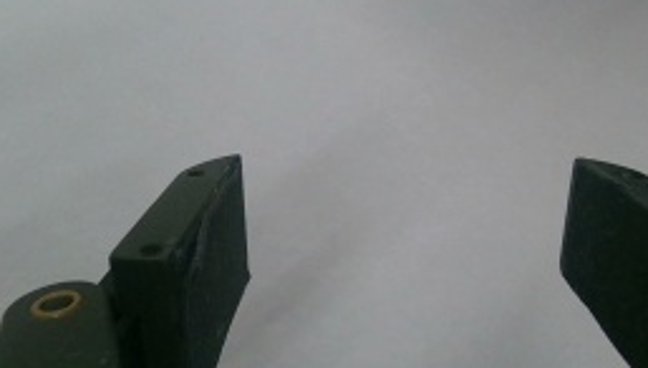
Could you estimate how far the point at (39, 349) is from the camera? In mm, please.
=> ~63 mm.
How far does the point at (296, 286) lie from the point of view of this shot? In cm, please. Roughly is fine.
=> ~15 cm.
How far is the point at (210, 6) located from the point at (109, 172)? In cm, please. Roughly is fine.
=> ~7 cm.
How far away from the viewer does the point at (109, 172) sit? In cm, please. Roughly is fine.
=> ~16 cm.
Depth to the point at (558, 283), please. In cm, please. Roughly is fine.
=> ~17 cm.
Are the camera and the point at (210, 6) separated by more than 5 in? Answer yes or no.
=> Yes.
